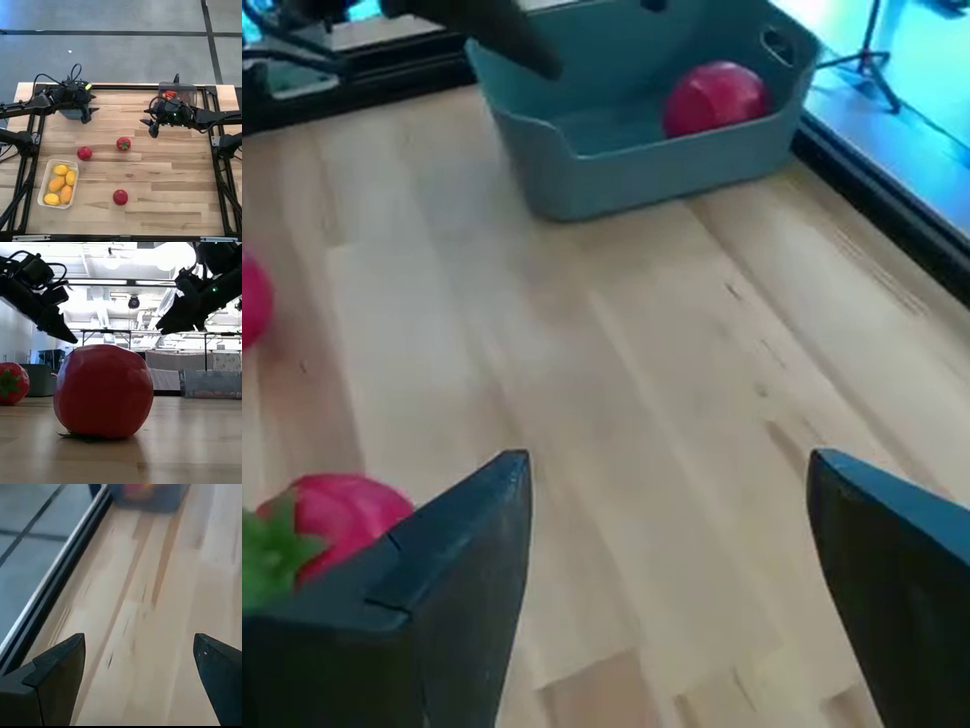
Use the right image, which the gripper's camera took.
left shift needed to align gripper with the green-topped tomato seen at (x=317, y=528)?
Yes.
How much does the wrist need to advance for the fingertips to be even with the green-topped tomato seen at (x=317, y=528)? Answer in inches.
3.2 in.
